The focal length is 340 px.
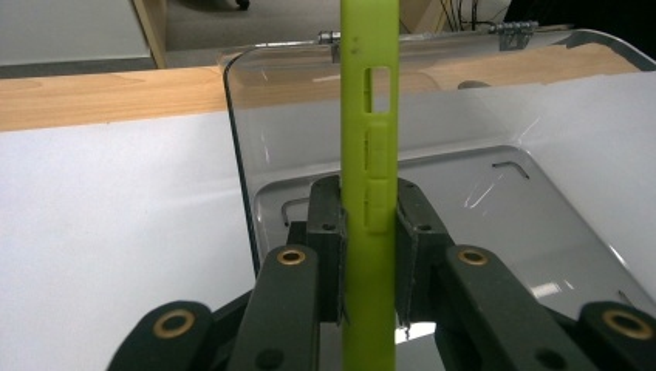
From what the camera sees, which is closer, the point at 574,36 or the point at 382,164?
the point at 382,164

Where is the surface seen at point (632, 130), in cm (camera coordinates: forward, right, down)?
(30.5, 28.0, -5.0)

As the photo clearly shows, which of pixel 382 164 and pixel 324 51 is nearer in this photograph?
pixel 382 164

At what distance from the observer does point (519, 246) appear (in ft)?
0.709

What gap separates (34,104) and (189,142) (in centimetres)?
15.8

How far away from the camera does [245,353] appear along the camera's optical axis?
0.049 meters

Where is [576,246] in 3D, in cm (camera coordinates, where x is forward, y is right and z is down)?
(22.0, 16.4, 4.1)

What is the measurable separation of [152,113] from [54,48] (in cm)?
122.4

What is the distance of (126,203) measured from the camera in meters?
0.210

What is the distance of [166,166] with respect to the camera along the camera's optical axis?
9.11 inches

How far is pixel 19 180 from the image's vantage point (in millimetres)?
213

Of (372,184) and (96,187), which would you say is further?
(96,187)

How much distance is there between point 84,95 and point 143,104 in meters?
0.055

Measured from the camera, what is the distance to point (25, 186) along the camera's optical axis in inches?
8.31

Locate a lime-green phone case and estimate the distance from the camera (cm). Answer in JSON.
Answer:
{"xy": [370, 169], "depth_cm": 9.0}

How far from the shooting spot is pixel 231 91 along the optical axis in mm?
135

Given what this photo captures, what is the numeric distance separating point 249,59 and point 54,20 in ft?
4.383

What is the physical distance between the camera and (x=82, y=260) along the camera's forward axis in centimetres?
18.5
